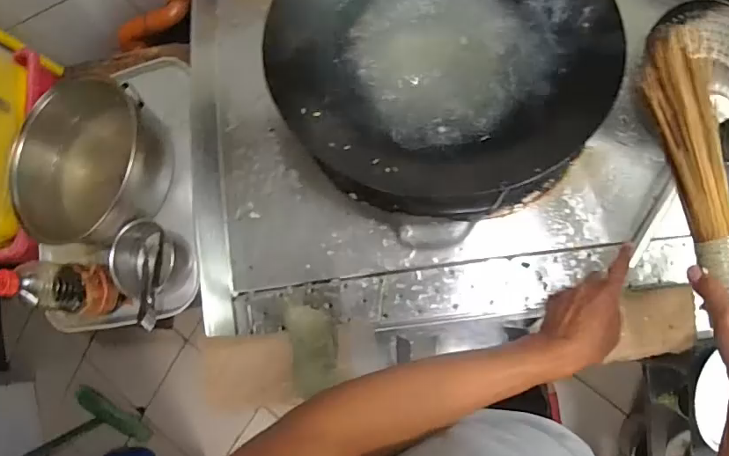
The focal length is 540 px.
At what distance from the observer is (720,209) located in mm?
418

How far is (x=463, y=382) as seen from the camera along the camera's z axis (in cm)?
44.3

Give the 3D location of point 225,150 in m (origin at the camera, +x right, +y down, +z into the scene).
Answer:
(-0.219, -0.125, 0.831)

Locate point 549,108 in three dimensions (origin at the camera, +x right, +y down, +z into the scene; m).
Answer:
(0.219, -0.149, 0.619)

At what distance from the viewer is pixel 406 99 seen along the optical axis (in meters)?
0.694

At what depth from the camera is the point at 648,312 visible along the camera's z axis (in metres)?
0.654

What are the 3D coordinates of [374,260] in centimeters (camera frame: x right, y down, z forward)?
(1.4, 4.7, 77.4)

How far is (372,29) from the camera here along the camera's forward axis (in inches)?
28.28

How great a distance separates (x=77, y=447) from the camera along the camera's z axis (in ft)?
5.023

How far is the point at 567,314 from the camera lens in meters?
0.528

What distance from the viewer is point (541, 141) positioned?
24.06 inches

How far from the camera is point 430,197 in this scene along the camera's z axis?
2.006 ft
